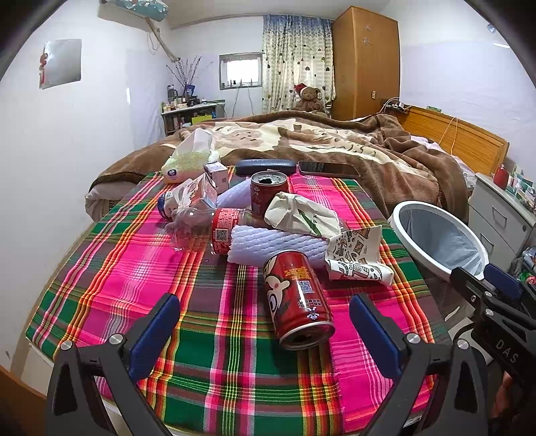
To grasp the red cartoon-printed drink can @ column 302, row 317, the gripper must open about 4.6 cm.
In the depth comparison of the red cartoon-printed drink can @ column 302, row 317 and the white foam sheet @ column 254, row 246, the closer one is the red cartoon-printed drink can.
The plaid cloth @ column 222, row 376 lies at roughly 14.0 cm from the camera.
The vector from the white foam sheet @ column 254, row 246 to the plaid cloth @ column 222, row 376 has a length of 12.5 cm.
